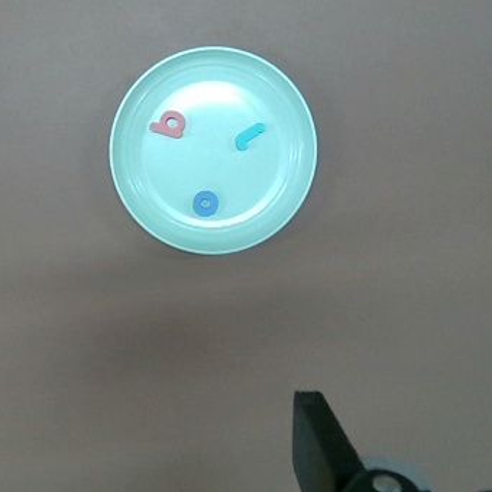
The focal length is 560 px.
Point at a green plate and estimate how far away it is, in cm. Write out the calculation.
Position in the image: (213, 141)
Edges: (110, 151), (316, 151)
Span in pixels = 316 - 110 = 206 px
Real span ≈ 19.6 cm
Distance = focal length × real span / span in pixels = 560 × 19.6 / 206 = 53.3 cm
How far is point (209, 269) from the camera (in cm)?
57.4
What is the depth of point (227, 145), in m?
0.554
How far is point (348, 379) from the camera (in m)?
0.585
